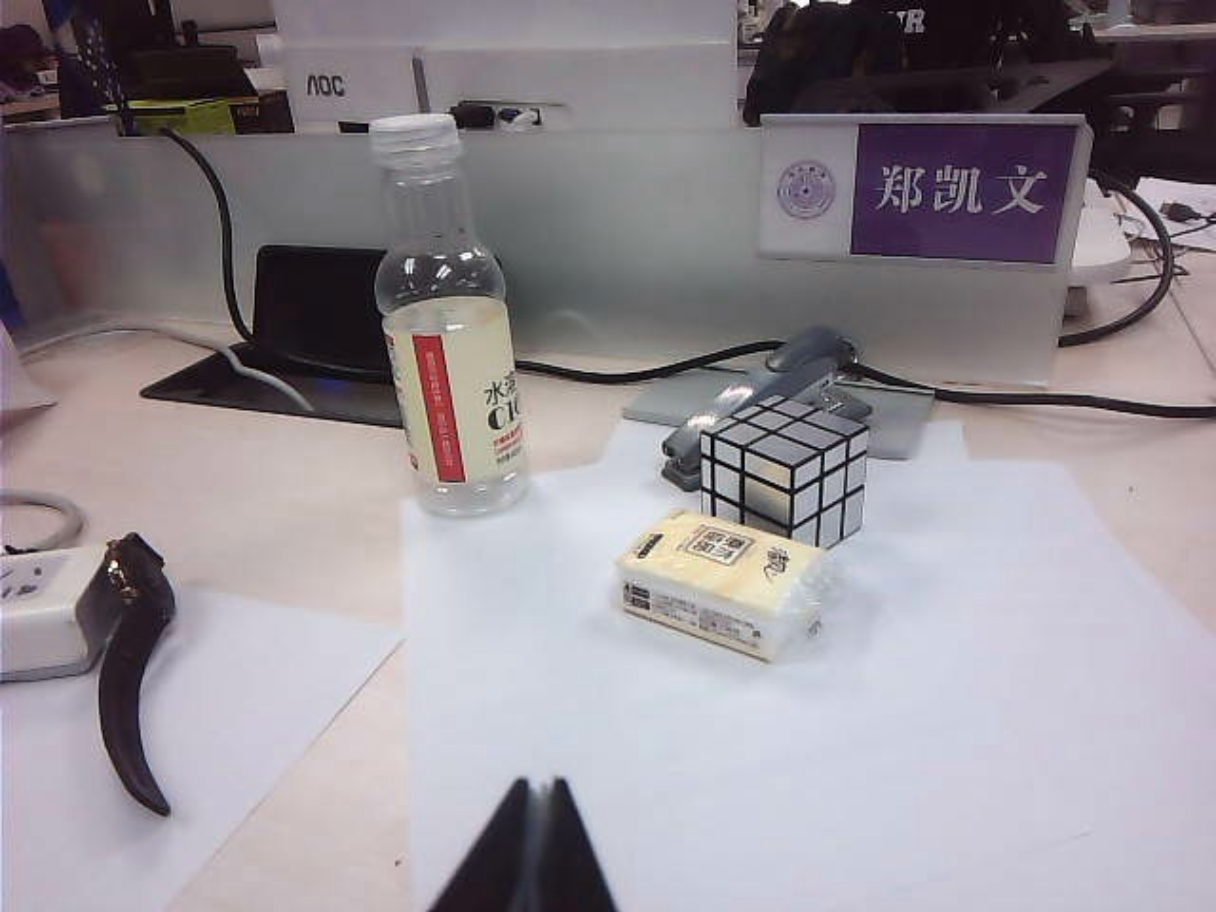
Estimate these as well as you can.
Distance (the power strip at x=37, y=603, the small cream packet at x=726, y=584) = 11in
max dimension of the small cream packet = 3in
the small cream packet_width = 2in
